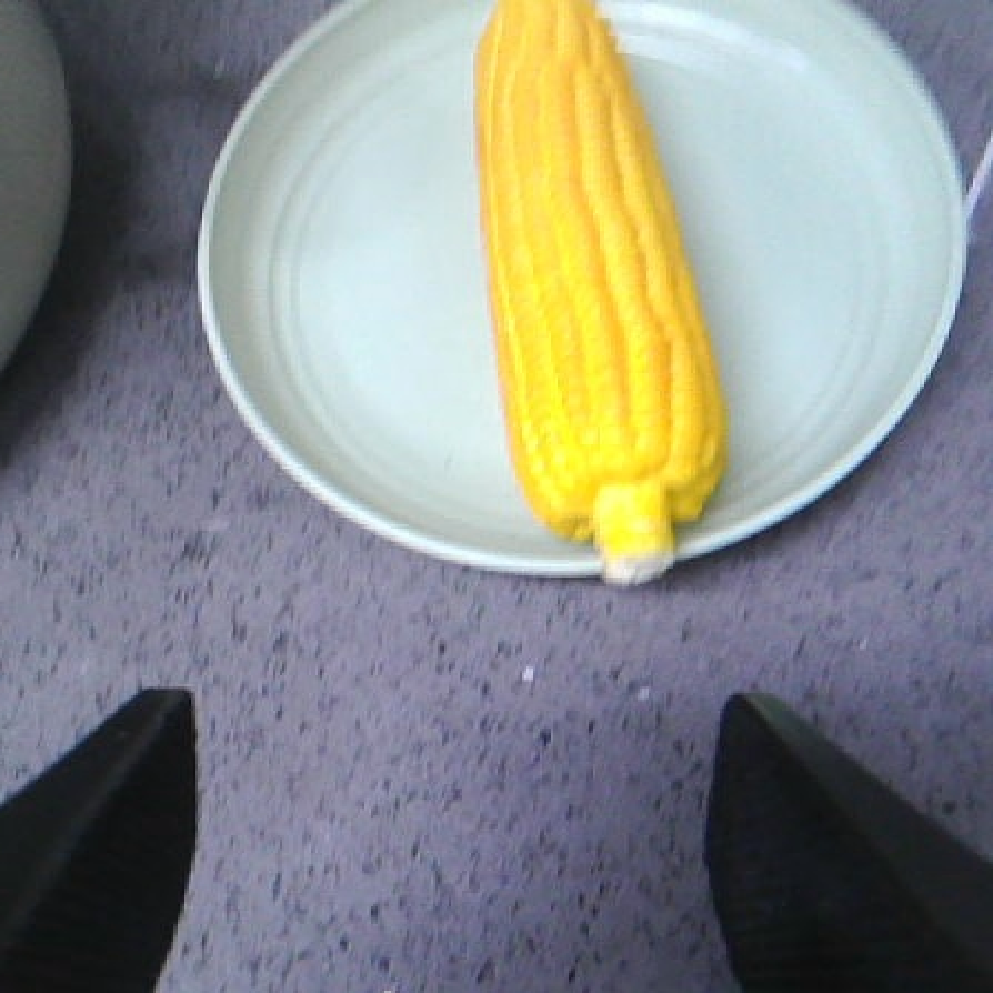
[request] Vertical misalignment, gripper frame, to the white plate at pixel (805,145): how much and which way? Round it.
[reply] up 0.05m
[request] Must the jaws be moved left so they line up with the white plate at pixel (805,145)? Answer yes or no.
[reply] no
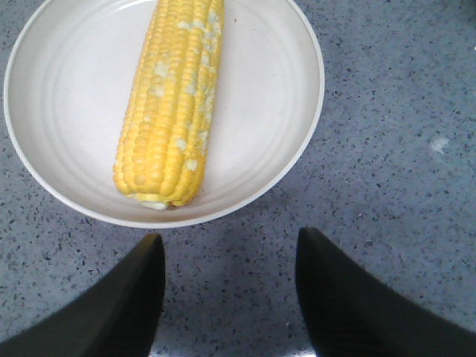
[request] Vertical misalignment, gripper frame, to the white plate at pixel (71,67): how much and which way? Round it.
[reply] up 0.04m
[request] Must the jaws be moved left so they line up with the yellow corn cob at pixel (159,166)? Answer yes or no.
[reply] yes
